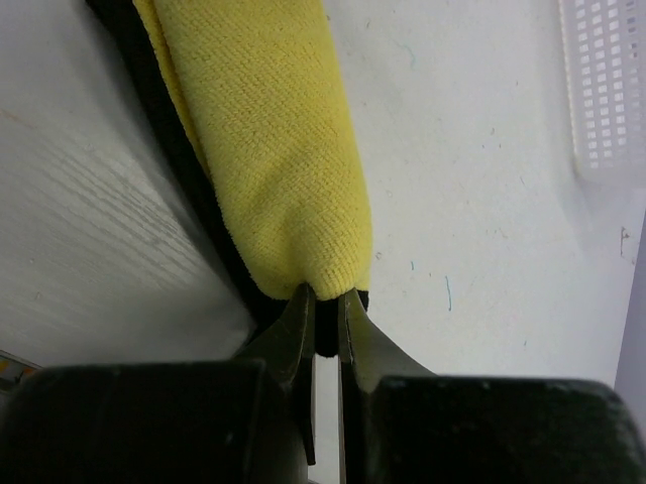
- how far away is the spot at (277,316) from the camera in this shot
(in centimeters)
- I'd say 17.0 cm.
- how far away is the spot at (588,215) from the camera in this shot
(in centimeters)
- I'd say 45.9 cm.
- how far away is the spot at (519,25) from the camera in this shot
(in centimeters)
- I'd say 33.4 cm.
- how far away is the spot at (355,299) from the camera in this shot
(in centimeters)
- I'd say 12.7 cm.
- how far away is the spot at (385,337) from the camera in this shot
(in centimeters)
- I'd say 9.7 cm.
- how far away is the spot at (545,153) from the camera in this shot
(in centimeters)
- I'd say 37.1 cm.
